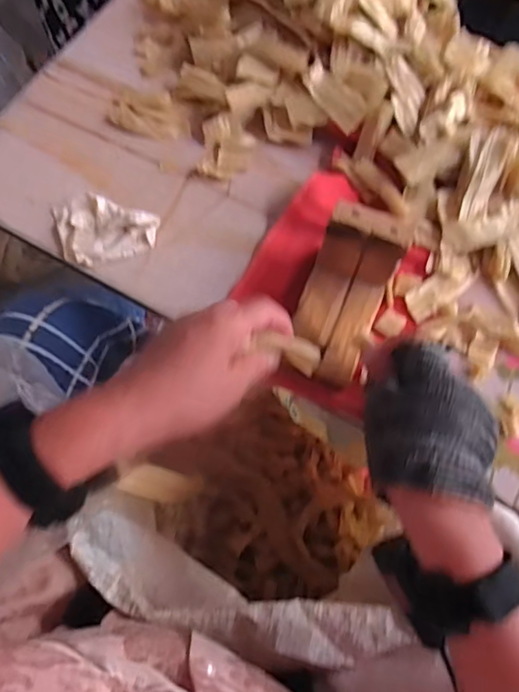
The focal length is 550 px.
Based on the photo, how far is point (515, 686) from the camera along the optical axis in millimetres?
285

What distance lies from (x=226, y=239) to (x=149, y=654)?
0.31 m

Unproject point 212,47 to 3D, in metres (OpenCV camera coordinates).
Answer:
(-0.044, -0.281, 0.514)

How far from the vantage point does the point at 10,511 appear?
0.954 ft

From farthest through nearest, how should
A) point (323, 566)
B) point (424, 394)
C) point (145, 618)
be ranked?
point (323, 566)
point (145, 618)
point (424, 394)

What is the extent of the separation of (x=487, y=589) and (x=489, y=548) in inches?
0.98

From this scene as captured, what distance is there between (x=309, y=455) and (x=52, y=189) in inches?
16.37

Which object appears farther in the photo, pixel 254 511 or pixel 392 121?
pixel 254 511

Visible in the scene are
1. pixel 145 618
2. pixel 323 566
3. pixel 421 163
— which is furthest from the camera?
pixel 323 566

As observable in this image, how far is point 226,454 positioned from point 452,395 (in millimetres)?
375

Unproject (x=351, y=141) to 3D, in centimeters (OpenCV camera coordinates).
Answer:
(8.2, -18.0, 48.3)

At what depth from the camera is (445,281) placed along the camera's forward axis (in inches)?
17.80

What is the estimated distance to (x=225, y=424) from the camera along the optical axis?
0.34m

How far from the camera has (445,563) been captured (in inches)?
12.27

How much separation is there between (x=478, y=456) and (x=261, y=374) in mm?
147

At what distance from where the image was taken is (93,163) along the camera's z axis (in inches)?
19.18

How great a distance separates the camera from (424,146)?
0.46m

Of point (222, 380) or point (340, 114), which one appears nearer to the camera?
point (222, 380)

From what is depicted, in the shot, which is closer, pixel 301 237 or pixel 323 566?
pixel 301 237

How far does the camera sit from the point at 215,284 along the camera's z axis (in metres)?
0.45

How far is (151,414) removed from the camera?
31.0cm

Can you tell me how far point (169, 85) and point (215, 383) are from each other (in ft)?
1.10

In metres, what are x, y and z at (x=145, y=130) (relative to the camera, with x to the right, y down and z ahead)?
(-0.103, -0.196, 0.497)
